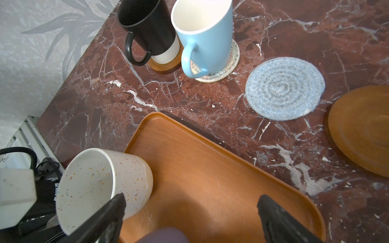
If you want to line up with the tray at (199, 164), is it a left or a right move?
I'm going with right.
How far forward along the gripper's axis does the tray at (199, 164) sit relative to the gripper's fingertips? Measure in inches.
Around 4.5 inches to go.
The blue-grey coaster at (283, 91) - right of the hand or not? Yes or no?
yes
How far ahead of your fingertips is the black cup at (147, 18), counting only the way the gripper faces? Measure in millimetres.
199 millimetres more.
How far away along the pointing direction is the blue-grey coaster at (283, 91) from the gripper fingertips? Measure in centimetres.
15.1 centimetres forward.
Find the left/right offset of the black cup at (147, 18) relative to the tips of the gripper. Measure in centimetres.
Roughly 6.2 centimetres left.
